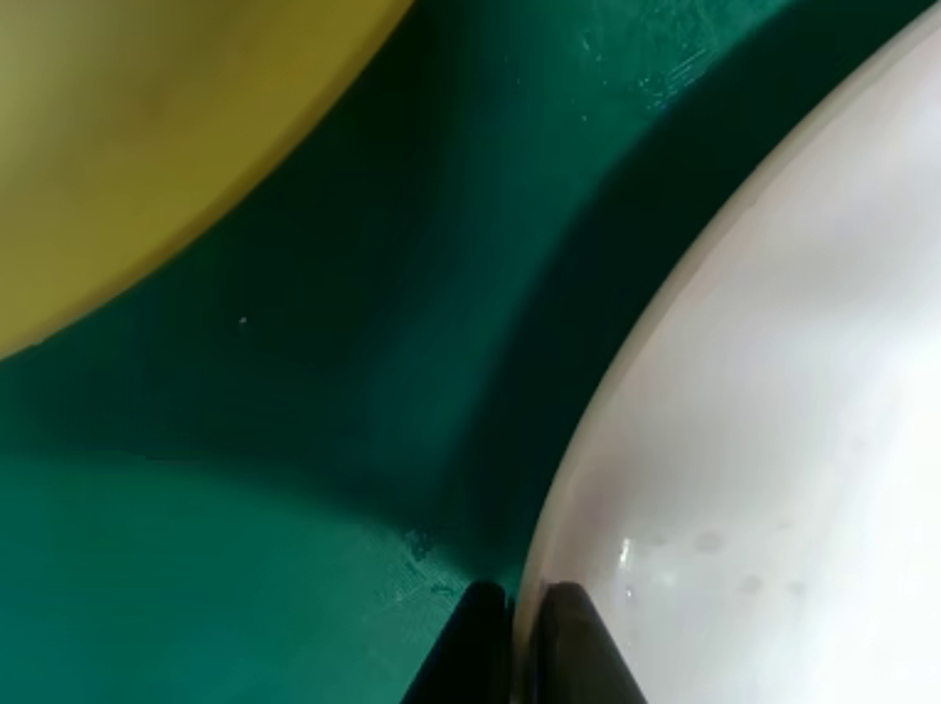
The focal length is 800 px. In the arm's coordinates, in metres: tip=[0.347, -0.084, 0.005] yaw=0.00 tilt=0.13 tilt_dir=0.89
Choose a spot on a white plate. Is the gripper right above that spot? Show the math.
White plate: at (927, 513)
Spot straight below the gripper: (512, 580)
Gap right in the image ≈ 0.053 m
Gap up in the image ≈ 0.009 m
Image right, in the arm's axes = (cos(yaw), sin(yaw)) = (cos(0.00), sin(0.00)) = (1.000, 0.000)
Image up, in the arm's axes = (-sin(yaw), cos(yaw)) = (0.000, 1.000)
Move = gap right × image right + gap up × image up = 0.053 × (1.000, 0.000) + 0.009 × (0.000, 1.000) = (0.053, 0.009) m
Target = tip + move = (0.347, -0.084) + (0.053, 0.009) = (0.400, -0.075) m
Length of the move = √(0.053² + 0.009²) = 0.054 m
Lined up (within 0.02 m)? 0.054 ≥ 0.02, so no
